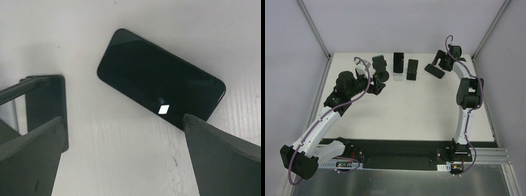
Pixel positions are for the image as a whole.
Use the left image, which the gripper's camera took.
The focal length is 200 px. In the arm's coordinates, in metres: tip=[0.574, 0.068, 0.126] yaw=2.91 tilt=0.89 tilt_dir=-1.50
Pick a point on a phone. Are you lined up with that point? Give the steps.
Phone: pixel (162, 83)
Where the gripper would land if lowered straight down: (155, 106)
Offset right in the image ≈ 0.008 m
Offset up in the image ≈ 0.028 m
Image right, in the arm's axes = (cos(yaw), sin(yaw)) = (cos(2.91), sin(2.91)) = (-0.973, 0.230)
Image up, in the arm's axes = (-sin(yaw), cos(yaw)) = (-0.230, -0.973)
Move = offset right × image right + offset up × image up = 0.008 × (-0.973, 0.230) + 0.028 × (-0.230, -0.973) = (-0.014, -0.025) m
Target = tip + move = (0.574, 0.068) + (-0.014, -0.025) = (0.560, 0.043) m
Distance to move = √((-0.014)² + (-0.025)²) = 0.029 m
Lined up (within 0.02 m)? 0.029 ≥ 0.02, so no
